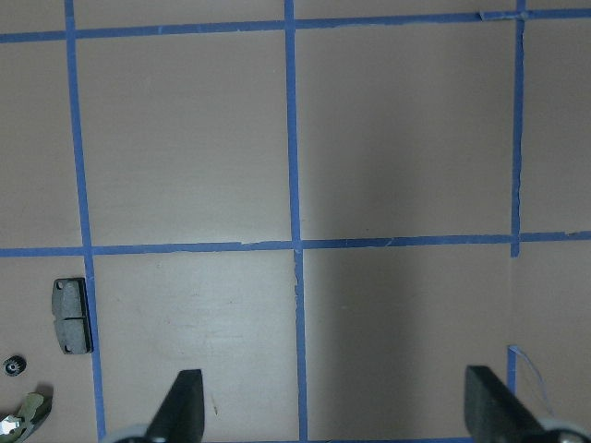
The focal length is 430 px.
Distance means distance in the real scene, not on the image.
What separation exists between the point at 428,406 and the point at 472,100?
34.9 cm

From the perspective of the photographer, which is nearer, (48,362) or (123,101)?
(123,101)

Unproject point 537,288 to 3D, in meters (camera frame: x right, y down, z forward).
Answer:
(0.269, 0.073, 0.479)

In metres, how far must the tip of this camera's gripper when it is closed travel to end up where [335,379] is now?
0.359

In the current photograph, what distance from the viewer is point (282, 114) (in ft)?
1.534

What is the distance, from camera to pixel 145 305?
19.39 inches

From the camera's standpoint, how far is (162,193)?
18.87 inches

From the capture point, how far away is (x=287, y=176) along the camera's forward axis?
1.555 ft

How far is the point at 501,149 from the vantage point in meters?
0.465

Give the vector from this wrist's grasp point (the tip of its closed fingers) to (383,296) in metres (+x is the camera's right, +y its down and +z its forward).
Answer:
(0.085, 0.026, 0.324)

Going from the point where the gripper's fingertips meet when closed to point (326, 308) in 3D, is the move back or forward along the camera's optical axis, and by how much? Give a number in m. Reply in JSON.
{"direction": "forward", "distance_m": 0.328}

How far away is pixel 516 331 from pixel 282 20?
431 mm

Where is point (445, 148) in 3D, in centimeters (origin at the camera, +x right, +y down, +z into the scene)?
(16.1, -8.2, 46.7)

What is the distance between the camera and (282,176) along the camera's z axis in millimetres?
474

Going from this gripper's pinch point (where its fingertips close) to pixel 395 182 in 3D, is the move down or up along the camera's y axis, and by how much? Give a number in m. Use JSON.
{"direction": "up", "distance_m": 0.103}

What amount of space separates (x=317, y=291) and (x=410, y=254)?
113 millimetres

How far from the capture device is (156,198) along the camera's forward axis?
48.0cm

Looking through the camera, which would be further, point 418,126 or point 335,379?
point 335,379

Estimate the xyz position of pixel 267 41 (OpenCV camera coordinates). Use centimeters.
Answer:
(-3.3, -19.5, 46.0)

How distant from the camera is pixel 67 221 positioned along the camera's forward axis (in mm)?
485

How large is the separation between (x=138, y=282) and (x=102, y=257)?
49 millimetres

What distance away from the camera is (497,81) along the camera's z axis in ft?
1.503

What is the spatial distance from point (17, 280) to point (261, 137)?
1.073 ft

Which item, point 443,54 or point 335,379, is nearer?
point 443,54

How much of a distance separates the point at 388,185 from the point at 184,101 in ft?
0.794
